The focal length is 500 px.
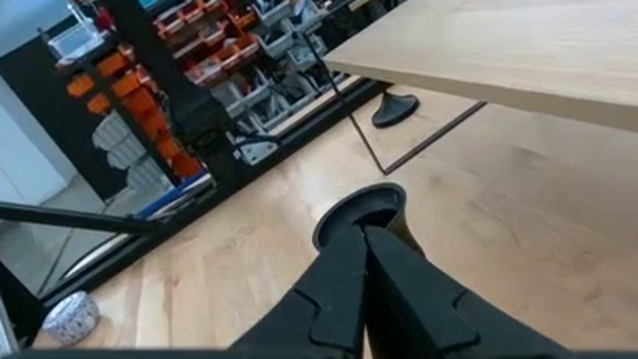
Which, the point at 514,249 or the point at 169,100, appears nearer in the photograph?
the point at 514,249

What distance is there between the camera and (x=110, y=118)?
281.1 cm

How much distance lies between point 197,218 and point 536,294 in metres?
0.550

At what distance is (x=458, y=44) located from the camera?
1.037 feet

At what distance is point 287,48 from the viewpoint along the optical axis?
7.801ft

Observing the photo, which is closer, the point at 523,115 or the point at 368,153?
the point at 523,115

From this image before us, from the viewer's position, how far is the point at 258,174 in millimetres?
780

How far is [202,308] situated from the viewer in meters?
0.533

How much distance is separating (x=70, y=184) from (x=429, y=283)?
4.849m

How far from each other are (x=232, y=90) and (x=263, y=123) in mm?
219

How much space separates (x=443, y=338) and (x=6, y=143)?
5.029 metres

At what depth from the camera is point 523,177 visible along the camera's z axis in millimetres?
424

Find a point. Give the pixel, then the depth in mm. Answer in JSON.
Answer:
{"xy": [362, 238], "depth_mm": 99}

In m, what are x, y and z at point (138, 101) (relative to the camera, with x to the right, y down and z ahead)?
(-1.004, -0.433, 2.755)

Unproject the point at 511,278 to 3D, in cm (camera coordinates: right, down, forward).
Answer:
(12.9, 6.7, 34.1)

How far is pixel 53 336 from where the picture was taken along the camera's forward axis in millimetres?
694

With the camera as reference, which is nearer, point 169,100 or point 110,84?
point 169,100

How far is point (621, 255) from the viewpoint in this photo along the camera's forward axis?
31.0cm
